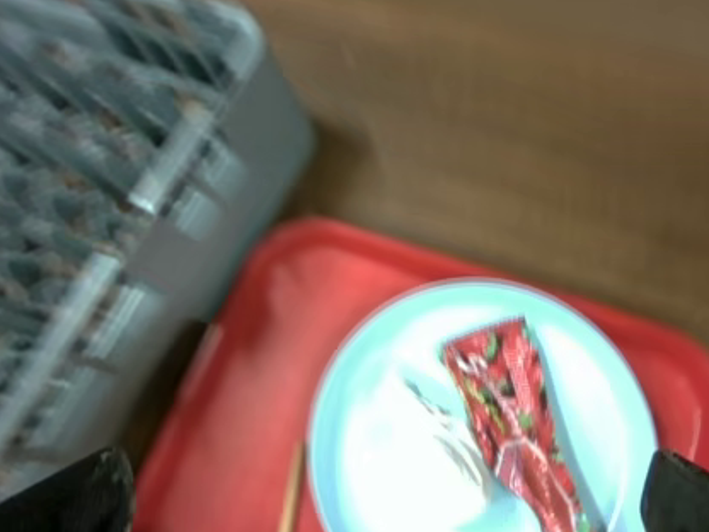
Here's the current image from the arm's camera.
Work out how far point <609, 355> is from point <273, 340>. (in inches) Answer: 8.0
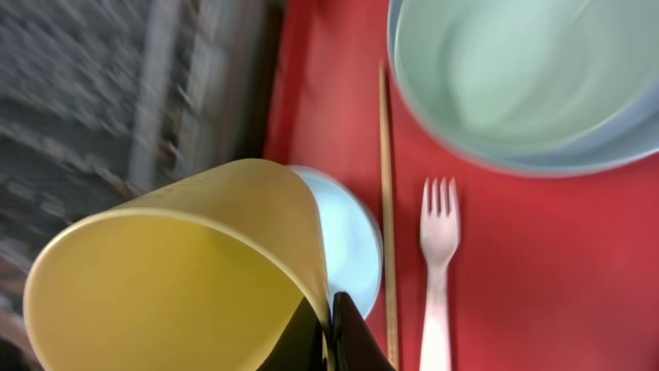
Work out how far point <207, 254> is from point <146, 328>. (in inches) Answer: 1.5
